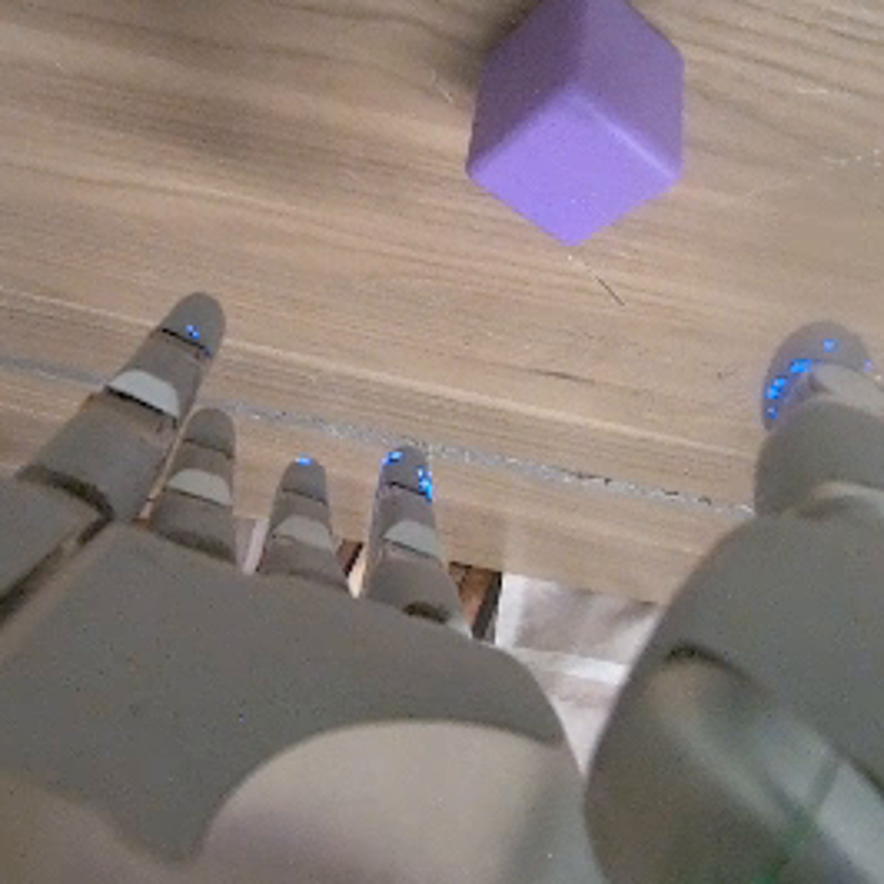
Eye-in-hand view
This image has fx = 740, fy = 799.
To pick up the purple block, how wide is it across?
About 57 millimeters.
